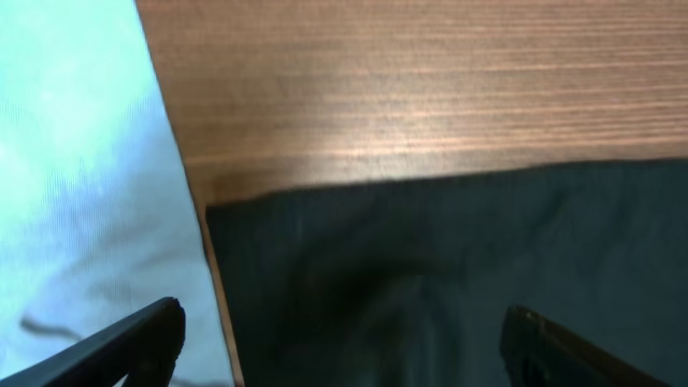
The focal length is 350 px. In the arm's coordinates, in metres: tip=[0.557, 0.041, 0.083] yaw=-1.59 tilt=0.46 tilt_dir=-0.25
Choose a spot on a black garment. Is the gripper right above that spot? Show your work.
Black garment: at (376, 272)
Where the gripper would land: (325, 257)
Error right in the picture ~ 0.027 m
Error up in the picture ~ -0.007 m
Picture right, in the arm's axes = (cos(yaw), sin(yaw)) = (cos(-1.59), sin(-1.59)) = (-0.019, -1.000)
Picture up, in the arm's axes = (-sin(yaw), cos(yaw)) = (1.000, -0.019)
Move = error right * picture right + error up * picture up = 0.027 * (-0.019, -1.000) + (-0.007) * (1.000, -0.019) = (-0.008, -0.027) m
Goal = tip + move = (0.557, 0.041) + (-0.008, -0.027) = (0.549, 0.014) m
Length of the move = sqrt((-0.008)**2 + (-0.027)**2) = 0.028 m
Lined up (within 0.02 m)? 0.028 >= 0.02, so no
